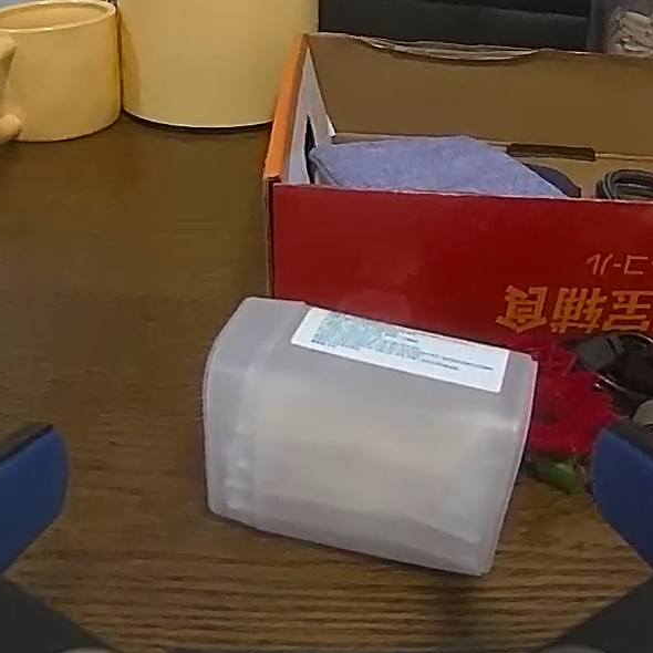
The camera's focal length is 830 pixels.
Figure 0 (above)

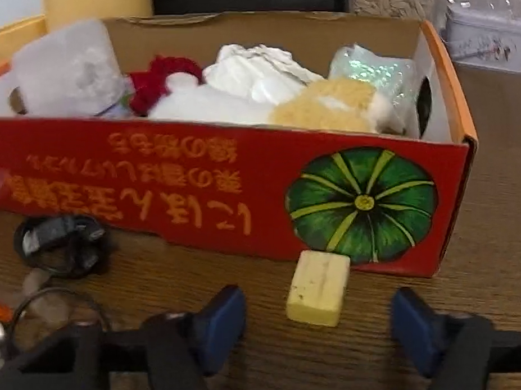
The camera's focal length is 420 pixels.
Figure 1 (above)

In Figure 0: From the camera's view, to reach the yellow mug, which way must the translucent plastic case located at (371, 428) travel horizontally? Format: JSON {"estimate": "left"}
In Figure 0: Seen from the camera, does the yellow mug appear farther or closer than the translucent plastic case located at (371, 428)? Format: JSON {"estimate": "farther"}
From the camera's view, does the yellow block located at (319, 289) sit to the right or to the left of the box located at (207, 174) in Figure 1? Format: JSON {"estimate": "right"}
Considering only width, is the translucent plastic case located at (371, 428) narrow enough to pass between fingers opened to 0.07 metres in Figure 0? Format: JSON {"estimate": false}
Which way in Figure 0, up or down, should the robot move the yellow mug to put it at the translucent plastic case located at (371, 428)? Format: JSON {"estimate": "down"}
